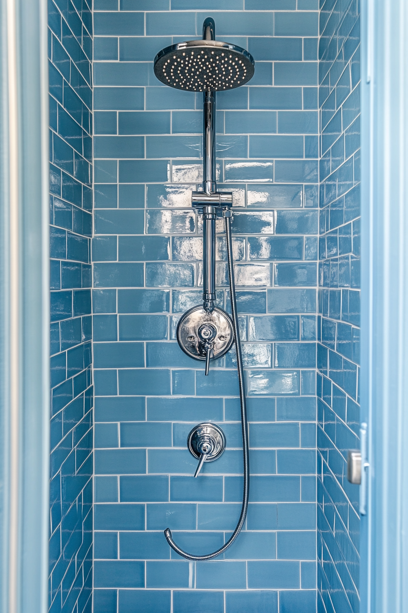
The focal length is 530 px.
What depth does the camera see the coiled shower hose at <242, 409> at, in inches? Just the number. 59.7
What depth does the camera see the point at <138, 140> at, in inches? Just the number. 63.1
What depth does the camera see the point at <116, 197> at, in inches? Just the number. 63.4
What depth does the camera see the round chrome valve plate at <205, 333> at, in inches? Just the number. 62.3
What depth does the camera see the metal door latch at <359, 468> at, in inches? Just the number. 37.9
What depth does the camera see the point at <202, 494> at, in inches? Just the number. 63.5
